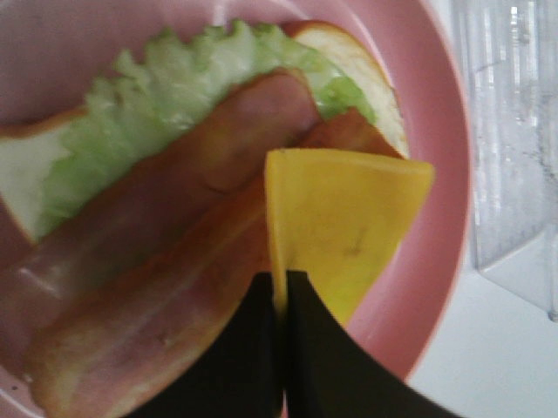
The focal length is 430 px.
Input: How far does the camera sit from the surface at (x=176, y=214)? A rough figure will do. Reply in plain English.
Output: The distance between the lens and the surface at (x=176, y=214) is 12 cm.
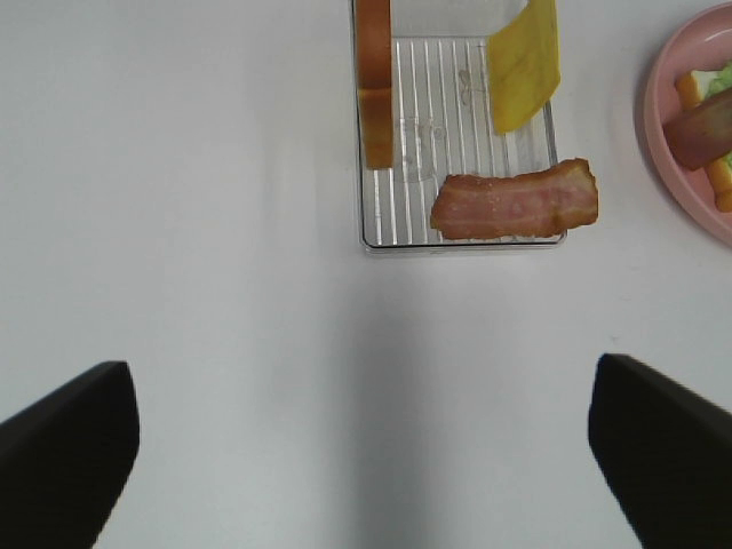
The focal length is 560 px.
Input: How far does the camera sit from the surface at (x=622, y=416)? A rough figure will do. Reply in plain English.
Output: The distance between the lens and the surface at (x=622, y=416) is 11 cm.
